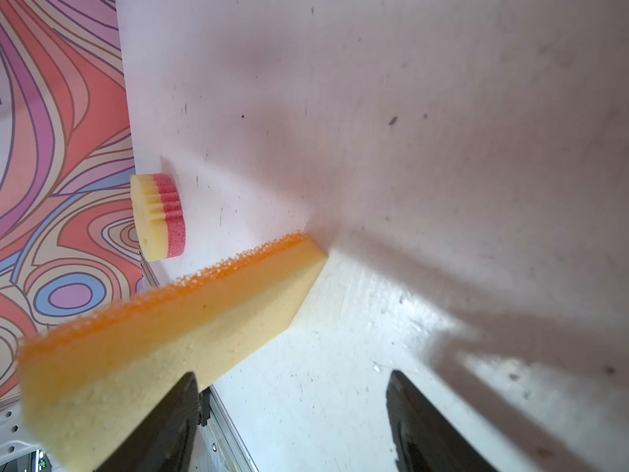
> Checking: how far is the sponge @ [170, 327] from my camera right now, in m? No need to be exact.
Approximately 0.09 metres.
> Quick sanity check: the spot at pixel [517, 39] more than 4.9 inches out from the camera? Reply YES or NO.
NO
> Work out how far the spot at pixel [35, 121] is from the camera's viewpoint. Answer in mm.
408 millimetres, roughly.
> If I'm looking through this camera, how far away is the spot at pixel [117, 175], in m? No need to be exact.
Somewhere near 0.51 metres.
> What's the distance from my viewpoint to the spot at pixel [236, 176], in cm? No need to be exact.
Close to 19 centimetres.
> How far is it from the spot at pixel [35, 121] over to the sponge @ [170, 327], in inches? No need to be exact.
23 inches
